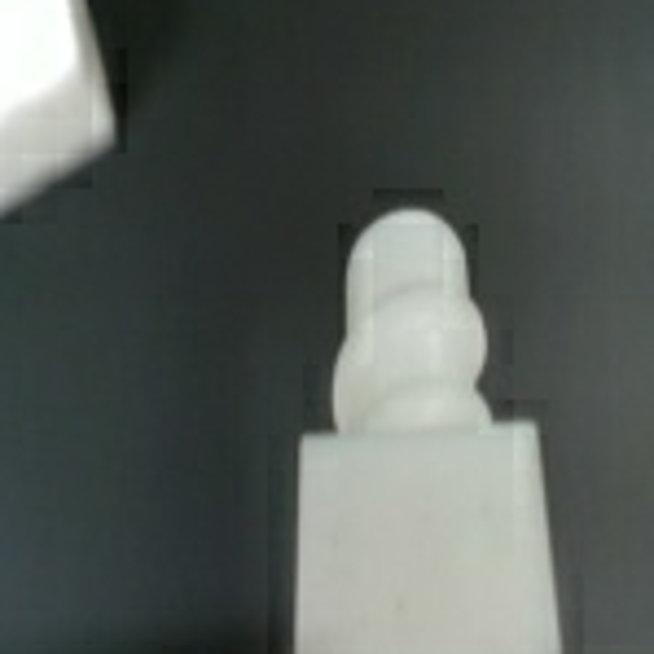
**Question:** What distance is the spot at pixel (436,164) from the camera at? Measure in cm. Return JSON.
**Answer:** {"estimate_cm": 17.7}

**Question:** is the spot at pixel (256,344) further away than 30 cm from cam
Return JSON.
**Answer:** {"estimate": false}

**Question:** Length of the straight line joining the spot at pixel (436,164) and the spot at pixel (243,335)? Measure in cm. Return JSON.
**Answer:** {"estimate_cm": 5.5}

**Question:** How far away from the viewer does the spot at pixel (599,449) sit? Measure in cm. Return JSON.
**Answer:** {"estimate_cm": 17.3}

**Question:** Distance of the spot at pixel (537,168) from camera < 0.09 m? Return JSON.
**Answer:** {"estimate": false}

